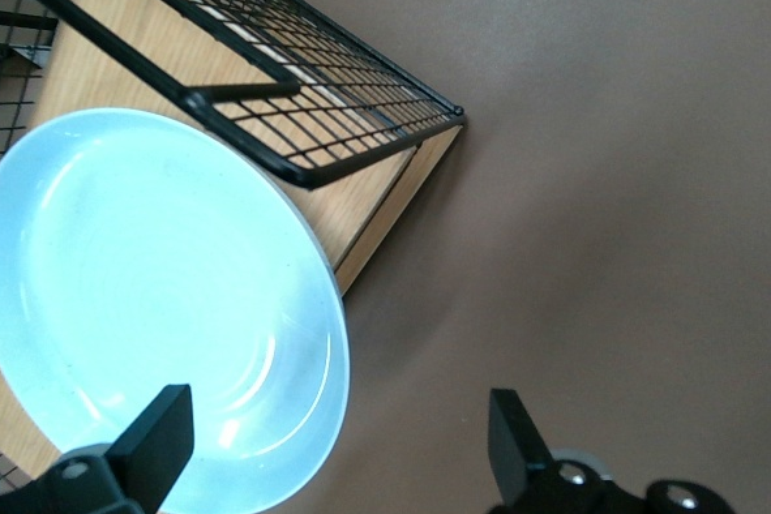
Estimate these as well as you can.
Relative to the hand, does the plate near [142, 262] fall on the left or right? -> left
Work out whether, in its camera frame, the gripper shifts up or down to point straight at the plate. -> up
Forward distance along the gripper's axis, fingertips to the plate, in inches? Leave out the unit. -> 2.6
